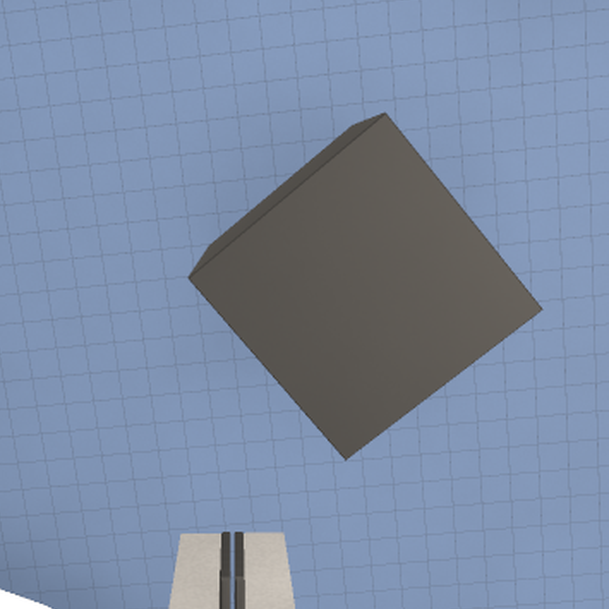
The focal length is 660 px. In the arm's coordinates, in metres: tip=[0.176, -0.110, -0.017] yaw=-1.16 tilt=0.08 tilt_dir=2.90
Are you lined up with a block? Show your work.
Block: at (362, 285)
Going straight down, the gripper lands at: (244, 434)
Error right in the picture ≈ 0.028 m
Error up in the picture ≈ 0.059 m
Picture right, in the arm's axes = (cos(yaw), sin(yaw)) = (cos(-1.16), sin(-1.16)) = (0.399, -0.917)
Picture up, in the arm's axes = (-sin(yaw), cos(yaw)) = (0.917, 0.399)
Move = error right * picture right + error up * picture up = 0.028 * (0.399, -0.917) + 0.059 * (0.917, 0.399) = (0.065, -0.002) m
New position = tip + move = (0.176, -0.110) + (0.065, -0.002) = (0.241, -0.112) m
Distance to move = sqrt(0.065^2 + (-0.002)^2) = 0.065 m
Lined up (within 0.02 m)? 0.065 >= 0.02, so no
